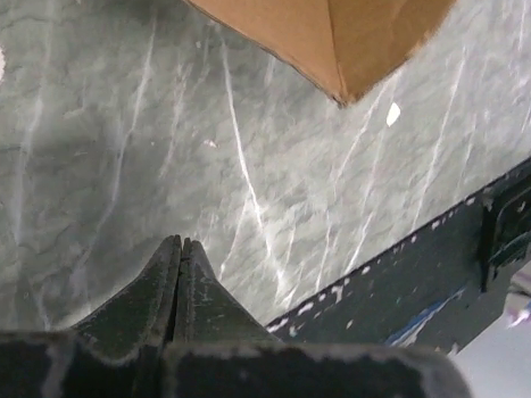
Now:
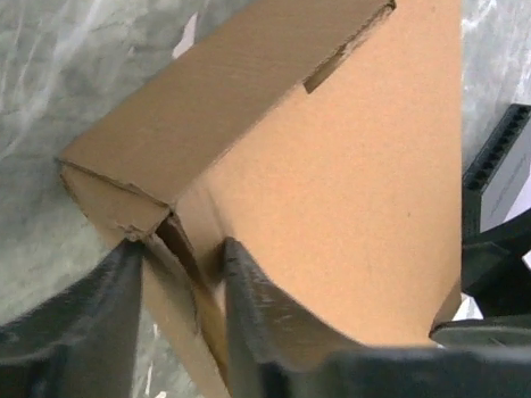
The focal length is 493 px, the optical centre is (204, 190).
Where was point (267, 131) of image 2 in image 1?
out of view
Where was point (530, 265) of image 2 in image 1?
out of view
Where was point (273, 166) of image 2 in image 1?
out of view
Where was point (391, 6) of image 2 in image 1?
out of view
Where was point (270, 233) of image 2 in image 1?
out of view
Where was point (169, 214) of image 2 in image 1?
out of view
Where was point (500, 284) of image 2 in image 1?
out of view
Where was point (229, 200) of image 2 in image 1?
out of view
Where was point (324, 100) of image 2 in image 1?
out of view
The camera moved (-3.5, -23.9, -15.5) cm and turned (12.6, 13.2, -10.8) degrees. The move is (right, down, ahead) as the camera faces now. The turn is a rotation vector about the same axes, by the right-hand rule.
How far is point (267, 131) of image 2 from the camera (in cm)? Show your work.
In image 1: out of view, so can't triangulate
Estimated depth ≈ 14.6 cm
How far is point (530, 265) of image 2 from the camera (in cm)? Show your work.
In image 1: out of view, so can't triangulate
Estimated depth ≈ 37.7 cm
